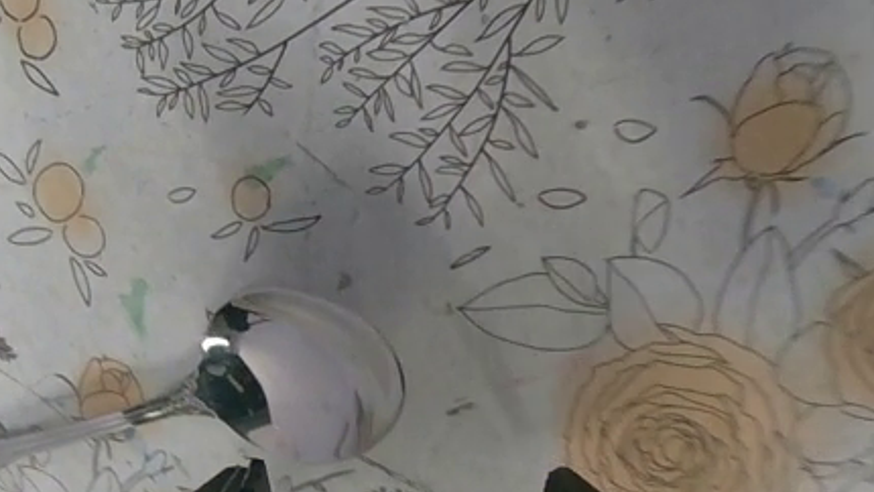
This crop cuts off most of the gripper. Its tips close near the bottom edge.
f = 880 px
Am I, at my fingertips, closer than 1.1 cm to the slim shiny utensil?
no
